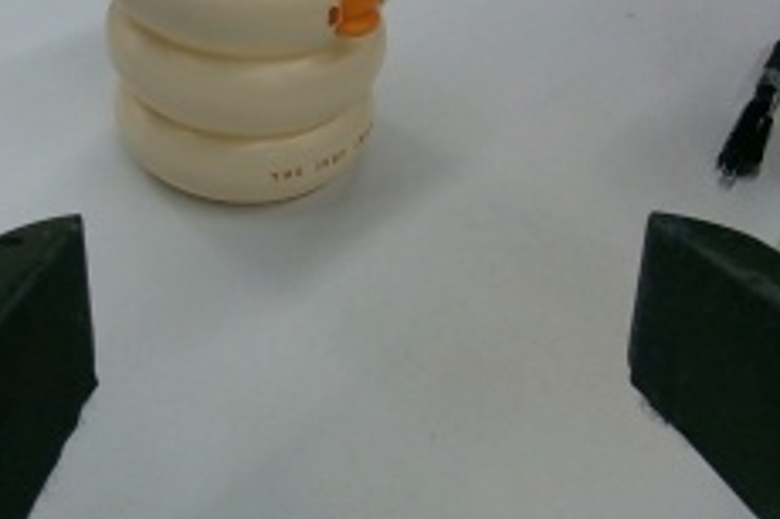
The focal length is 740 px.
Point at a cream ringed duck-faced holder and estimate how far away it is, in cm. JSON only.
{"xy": [249, 28], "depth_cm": 22.0}
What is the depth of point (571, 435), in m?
0.218
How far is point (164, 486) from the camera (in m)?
0.197
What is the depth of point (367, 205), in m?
0.283
